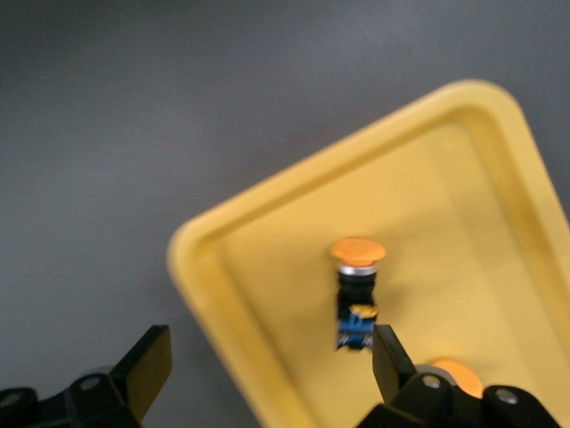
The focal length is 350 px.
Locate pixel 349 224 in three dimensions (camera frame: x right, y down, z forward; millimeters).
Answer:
(48, 7, 267)

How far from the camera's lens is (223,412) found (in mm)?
326

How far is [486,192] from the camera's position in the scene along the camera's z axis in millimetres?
250

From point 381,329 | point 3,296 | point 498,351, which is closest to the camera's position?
point 381,329

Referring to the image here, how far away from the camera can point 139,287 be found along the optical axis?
30.7 centimetres

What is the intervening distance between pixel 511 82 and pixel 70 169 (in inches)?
13.66

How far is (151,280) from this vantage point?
0.304 m

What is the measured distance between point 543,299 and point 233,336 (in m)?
0.242

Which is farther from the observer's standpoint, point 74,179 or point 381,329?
point 74,179

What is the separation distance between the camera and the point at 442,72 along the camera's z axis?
0.239 m

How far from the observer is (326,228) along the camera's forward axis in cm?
27.0

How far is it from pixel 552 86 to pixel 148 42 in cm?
29.1

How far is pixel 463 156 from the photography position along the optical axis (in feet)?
0.809

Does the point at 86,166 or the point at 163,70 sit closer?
the point at 163,70

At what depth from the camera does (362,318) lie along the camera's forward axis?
243 mm

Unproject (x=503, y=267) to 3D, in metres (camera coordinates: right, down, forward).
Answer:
(0.165, 0.039, 0.261)

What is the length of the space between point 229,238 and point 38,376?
25.6 cm

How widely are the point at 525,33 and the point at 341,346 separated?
25.0cm

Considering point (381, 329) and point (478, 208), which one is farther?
point (478, 208)

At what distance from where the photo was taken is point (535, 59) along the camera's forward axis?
231 millimetres

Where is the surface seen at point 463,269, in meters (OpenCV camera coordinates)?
(0.136, 0.042, 0.264)

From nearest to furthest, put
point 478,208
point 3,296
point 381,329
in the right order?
point 381,329, point 478,208, point 3,296

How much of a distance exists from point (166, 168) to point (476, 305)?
0.884 ft
